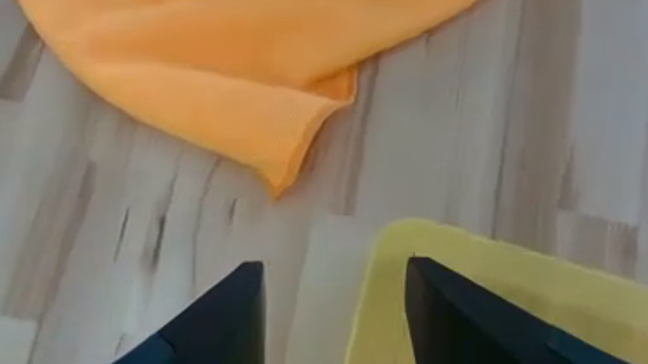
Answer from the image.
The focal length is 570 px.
[INFO] camera depth of the point at 67,41: 31 cm
[INFO] true distance the point at 375,62 to the point at 67,41: 18 cm
[INFO] the point at 647,240 range from camera: 32 cm
[INFO] depth at the point at 375,62: 33 cm
[INFO] camera range to the point at 154,195: 31 cm
[INFO] camera-to-point at 440,100 distance: 33 cm
[INFO] estimated depth of the point at 519,296: 31 cm
